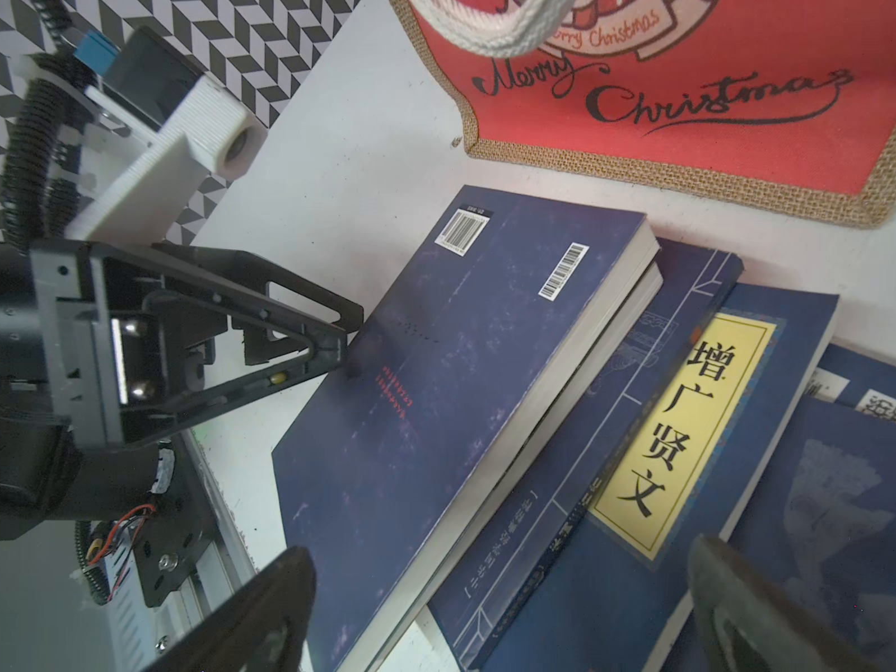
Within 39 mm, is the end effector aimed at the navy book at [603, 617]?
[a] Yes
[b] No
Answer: b
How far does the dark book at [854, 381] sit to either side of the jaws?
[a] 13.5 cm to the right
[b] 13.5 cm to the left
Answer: a
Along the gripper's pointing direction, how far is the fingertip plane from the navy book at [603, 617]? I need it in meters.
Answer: 0.016 m
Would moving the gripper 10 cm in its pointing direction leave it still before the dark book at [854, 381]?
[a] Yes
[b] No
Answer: b
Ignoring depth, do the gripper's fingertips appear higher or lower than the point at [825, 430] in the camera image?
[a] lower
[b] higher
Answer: a
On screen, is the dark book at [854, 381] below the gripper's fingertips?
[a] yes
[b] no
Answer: b
